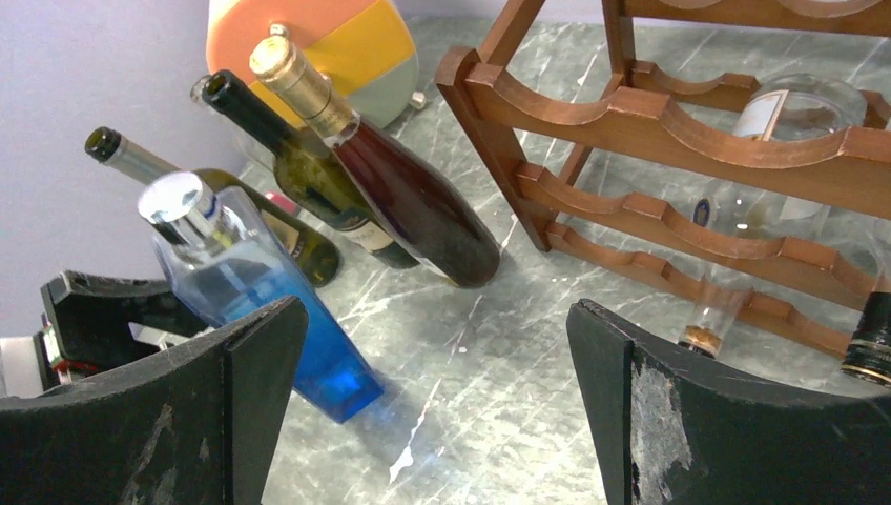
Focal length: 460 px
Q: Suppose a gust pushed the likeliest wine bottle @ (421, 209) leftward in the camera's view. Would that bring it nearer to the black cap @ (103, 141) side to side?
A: Yes.
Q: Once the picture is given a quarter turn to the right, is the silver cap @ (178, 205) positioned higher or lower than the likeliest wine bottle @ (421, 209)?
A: Higher.
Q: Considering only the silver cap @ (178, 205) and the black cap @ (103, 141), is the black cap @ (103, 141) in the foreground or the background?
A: The background.
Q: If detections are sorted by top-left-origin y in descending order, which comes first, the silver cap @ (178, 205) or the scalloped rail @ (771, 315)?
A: The scalloped rail.
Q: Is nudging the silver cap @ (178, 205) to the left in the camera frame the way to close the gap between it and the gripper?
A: No.
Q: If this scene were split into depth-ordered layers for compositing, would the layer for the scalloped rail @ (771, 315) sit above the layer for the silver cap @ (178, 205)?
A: No.
